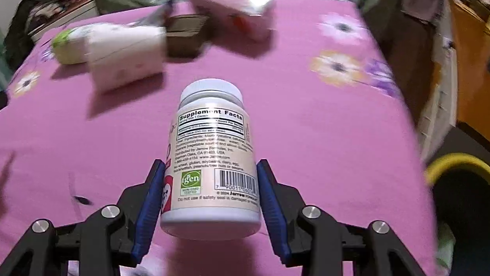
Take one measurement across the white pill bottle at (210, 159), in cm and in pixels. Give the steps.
Physical span ≈ 4.0 cm
Edge pixels: (166, 159), (254, 159)
Span in pixels = 254 − 166 = 88 px
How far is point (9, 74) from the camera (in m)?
1.384
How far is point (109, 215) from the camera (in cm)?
7.1
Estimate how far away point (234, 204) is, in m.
0.087
